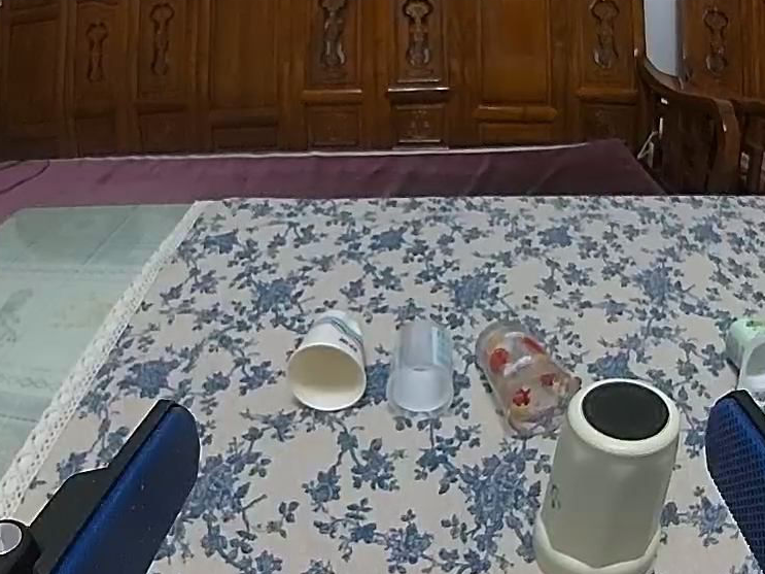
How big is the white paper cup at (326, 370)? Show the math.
Real size: about 9.2 cm
Opposite edges: (326, 311), (326, 410)
Size in the image = 410 - 311 = 99 px
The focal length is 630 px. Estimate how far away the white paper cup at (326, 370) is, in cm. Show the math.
Distance = focal length * real size / size in the image = 630 * 9.2 / 99 = 58.5 cm
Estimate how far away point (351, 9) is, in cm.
156.4
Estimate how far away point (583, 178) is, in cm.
138.7
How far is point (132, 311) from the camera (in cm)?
68.1
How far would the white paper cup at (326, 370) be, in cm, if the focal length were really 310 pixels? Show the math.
Distance = focal length * real size / size in the image = 310 * 9.2 / 99 = 28.8 cm
